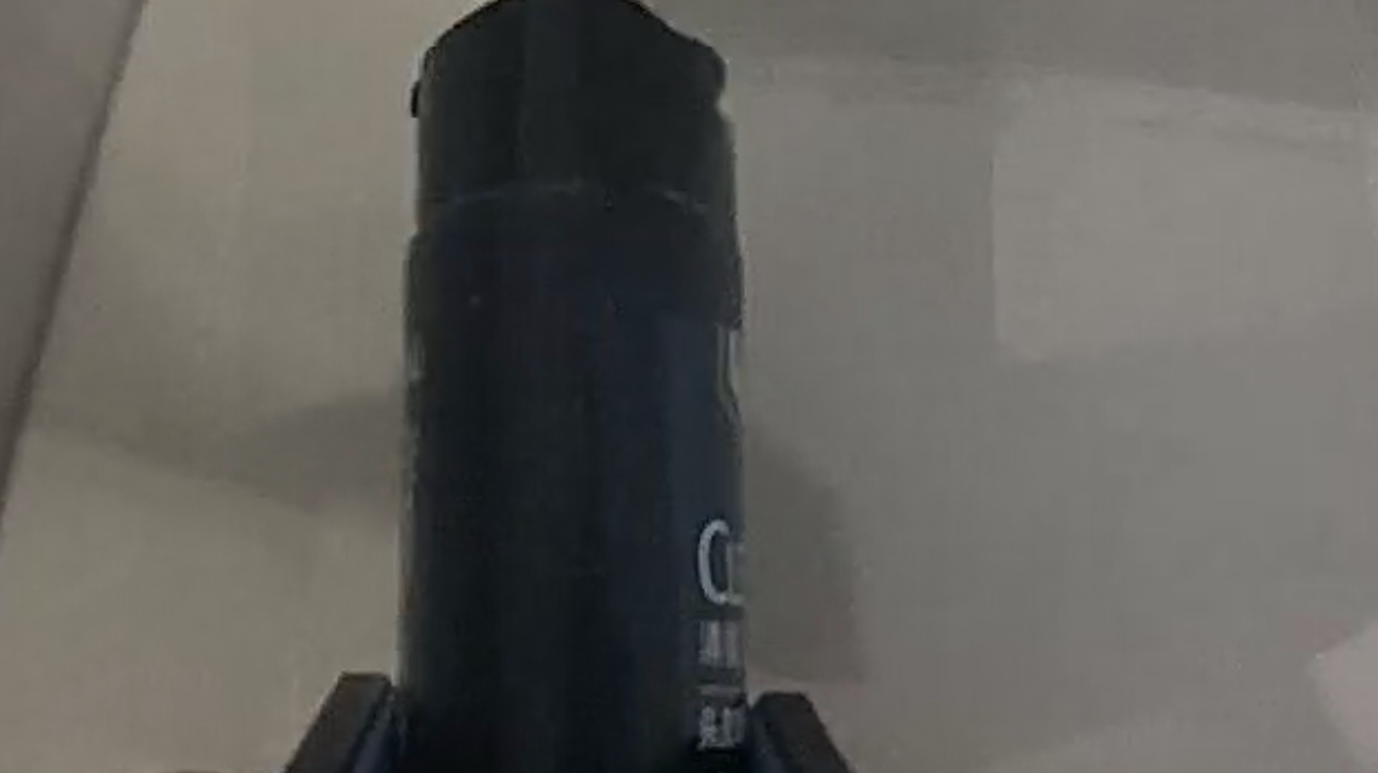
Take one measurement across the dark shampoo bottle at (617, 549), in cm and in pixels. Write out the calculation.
Actual size ≈ 2.8 cm
Edge pixels: (401, 549), (743, 549)
Apparent size = 743 − 401 = 342 px
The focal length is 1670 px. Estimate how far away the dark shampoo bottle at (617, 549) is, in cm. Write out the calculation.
Distance = focal length × actual size ÷ apparent size = 1670 × 2.8 ÷ 342 = 13.7 cm
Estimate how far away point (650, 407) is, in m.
0.137
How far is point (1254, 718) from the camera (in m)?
0.181
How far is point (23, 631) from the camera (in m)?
0.195
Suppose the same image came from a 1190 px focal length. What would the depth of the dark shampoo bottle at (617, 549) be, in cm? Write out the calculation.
Distance = focal length × actual size ÷ apparent size = 1190 × 2.8 ÷ 342 = 9.7 cm
